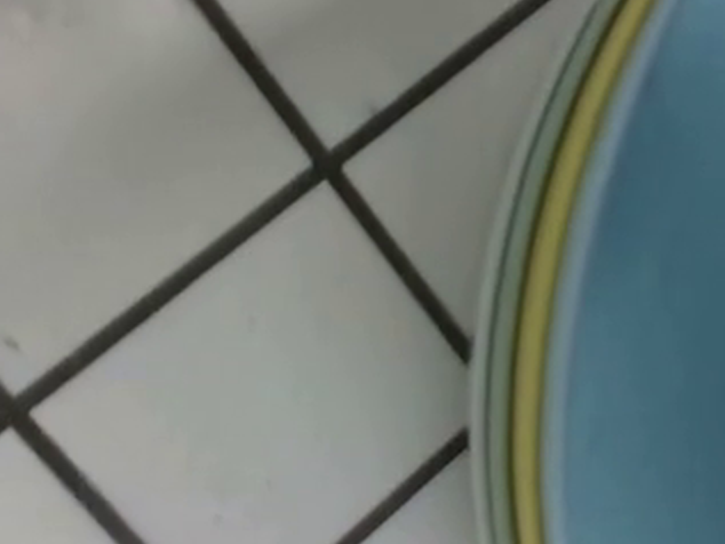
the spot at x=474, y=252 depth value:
191 mm
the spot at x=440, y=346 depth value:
189 mm
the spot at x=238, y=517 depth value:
179 mm
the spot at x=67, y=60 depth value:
171 mm
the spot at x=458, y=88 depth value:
190 mm
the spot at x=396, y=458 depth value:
186 mm
